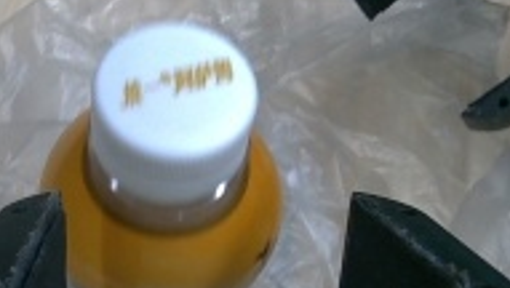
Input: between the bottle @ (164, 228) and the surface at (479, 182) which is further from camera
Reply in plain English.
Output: The surface at (479, 182), by depth.
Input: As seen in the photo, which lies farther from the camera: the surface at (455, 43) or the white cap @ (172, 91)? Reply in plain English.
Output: I'd go with the surface at (455, 43).
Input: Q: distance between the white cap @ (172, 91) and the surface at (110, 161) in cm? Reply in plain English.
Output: About 1.6cm.
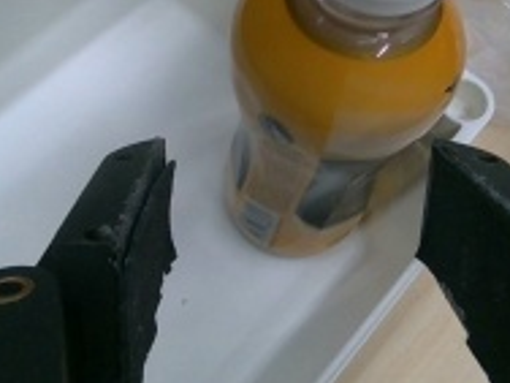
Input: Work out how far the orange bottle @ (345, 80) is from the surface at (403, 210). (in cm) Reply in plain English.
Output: I'd say 10.5cm.
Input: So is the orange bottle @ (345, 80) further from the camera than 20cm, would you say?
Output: no
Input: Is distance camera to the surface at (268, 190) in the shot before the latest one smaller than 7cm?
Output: no
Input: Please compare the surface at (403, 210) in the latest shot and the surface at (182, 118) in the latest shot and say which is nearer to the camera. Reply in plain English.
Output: Closer: the surface at (403, 210) in the latest shot
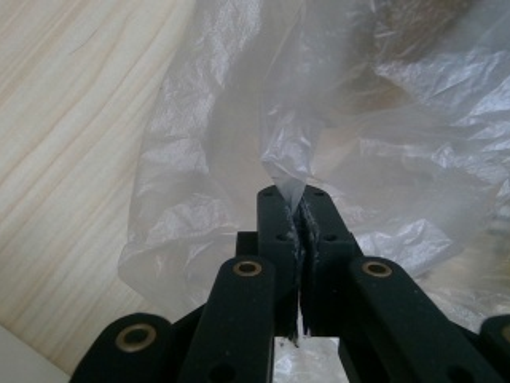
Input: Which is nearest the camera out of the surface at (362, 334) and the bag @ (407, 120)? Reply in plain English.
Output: The surface at (362, 334) is nearer the lens.
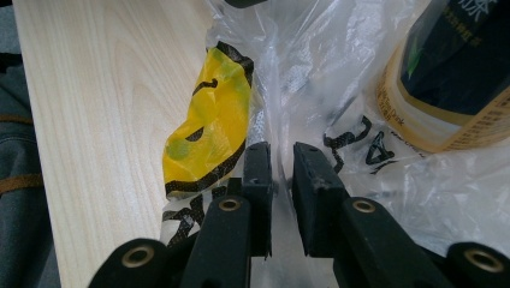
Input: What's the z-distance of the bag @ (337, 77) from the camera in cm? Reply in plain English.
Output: Somewhere near 12.8cm.
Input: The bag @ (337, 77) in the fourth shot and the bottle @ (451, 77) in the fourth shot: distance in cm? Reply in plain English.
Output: Approximately 4.8cm.
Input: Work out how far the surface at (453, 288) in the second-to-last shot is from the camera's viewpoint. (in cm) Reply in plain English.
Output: The camera is 16.9cm from the surface at (453, 288) in the second-to-last shot.
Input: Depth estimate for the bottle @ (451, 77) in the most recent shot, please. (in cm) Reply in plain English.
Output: Maybe 9.1cm.
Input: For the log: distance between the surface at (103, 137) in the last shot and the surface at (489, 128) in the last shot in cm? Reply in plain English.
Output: 18.6cm or so.
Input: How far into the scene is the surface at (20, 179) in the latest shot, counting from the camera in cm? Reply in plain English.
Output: Looks like 21.9cm.
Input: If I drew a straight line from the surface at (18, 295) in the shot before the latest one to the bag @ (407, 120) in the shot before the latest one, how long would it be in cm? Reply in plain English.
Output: Around 21.9cm, point to point.
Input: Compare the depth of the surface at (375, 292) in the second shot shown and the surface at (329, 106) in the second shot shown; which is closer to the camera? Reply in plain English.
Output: The surface at (329, 106) in the second shot shown.
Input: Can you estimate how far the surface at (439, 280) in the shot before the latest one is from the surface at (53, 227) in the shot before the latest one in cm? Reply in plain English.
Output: ~19.7cm
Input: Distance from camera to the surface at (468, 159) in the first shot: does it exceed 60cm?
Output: no
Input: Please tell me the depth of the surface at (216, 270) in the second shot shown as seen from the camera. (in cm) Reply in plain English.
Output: Looks like 24.8cm.
